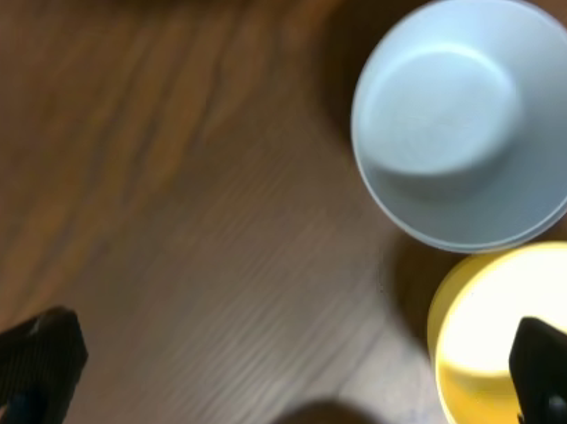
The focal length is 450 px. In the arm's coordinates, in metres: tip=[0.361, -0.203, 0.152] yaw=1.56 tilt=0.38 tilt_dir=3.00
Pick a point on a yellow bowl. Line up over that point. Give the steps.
Yellow bowl: at (558, 282)
Going straight down, the gripper lands at: (277, 233)
Error right in the image ~ 0.161 m
Error up in the image ~ -0.028 m
Image right, in the arm's axes = (cos(yaw), sin(yaw)) = (cos(1.56), sin(1.56)) = (0.011, 1.000)
Image up, in the arm's axes = (-sin(yaw), cos(yaw)) = (-1.000, 0.011)
Move = error right * image right + error up * image up = 0.161 * (0.011, 1.000) + (-0.028) * (-1.000, 0.011) = (0.030, 0.161) m
Goal = tip + move = (0.361, -0.203) + (0.030, 0.161) = (0.391, -0.042) m
Distance to move = sqrt(0.030**2 + 0.161**2) = 0.164 m
Lined up already (within 0.02 m)? 0.164 >= 0.02, so no
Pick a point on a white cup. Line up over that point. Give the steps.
White cup: at (477, 124)
Going straight down, the gripper lands at: (277, 233)
Error right in the image ~ 0.113 m
Error up in the image ~ 0.062 m
Image right, in the arm's axes = (cos(yaw), sin(yaw)) = (cos(1.56), sin(1.56)) = (0.011, 1.000)
Image up, in the arm's axes = (-sin(yaw), cos(yaw)) = (-1.000, 0.011)
Move = error right * image right + error up * image up = 0.113 * (0.011, 1.000) + 0.062 * (-1.000, 0.011) = (-0.061, 0.114) m
Goal = tip + move = (0.361, -0.203) + (-0.061, 0.114) = (0.300, -0.089) m
Distance to move = sqrt((-0.061)**2 + 0.114**2) = 0.129 m
Lined up already (within 0.02 m)? 0.129 >= 0.02, so no
